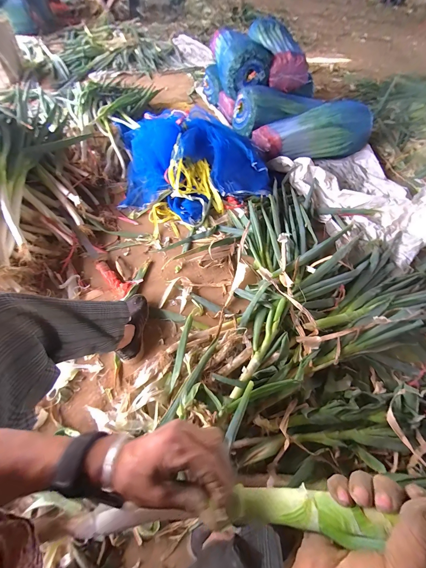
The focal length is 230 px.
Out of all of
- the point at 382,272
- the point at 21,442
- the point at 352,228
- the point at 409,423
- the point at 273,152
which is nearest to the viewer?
the point at 21,442

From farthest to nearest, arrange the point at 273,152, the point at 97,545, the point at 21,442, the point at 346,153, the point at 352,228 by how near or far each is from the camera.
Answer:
the point at 346,153
the point at 273,152
the point at 352,228
the point at 97,545
the point at 21,442

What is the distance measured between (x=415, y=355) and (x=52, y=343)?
1.05m

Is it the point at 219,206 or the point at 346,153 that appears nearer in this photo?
the point at 219,206

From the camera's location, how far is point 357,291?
2.877 feet

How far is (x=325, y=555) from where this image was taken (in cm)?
17.5

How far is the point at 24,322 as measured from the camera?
1.256 ft

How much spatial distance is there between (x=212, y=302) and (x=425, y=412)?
0.74m

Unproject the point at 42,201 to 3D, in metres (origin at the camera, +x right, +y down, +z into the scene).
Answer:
(-0.700, -0.337, 0.940)

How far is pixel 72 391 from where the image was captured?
0.68 metres

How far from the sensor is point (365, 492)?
7.29 inches

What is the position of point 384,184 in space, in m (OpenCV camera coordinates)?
(0.989, -0.570, 1.321)

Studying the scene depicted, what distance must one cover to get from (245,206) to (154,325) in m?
0.73

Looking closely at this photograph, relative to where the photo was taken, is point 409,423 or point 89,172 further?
point 89,172

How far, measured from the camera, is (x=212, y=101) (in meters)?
1.89

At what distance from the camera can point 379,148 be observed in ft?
4.97

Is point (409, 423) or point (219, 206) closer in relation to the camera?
point (409, 423)

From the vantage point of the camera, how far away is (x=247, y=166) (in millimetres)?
1111

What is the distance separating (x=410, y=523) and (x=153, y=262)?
0.92 m

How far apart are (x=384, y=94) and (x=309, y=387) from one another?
2285 mm

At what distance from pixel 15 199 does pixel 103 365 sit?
2.354 feet

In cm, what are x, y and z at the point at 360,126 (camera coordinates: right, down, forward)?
(85.7, -91.6, 133.5)

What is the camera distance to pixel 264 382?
673mm
